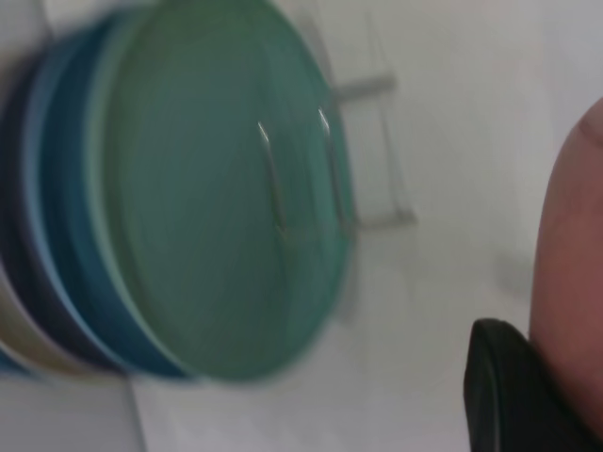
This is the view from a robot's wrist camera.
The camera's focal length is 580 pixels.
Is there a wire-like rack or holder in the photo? Yes, there is a wire-like holder beside the round objects.
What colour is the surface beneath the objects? White or pale grey
Estimate the camera's range to point column 584, row 59. (in mm) Format: JSON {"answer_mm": 319}
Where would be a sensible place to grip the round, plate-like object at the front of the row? By its rim
How far is point column 287, row 129 away from point column 584, row 59? (in mm) Format: JSON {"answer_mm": 171}
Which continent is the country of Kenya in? Kenya is in Africa.
what is distance of the green plate at column 225, row 188 to the camera
(in mm) Format: JSON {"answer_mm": 320}
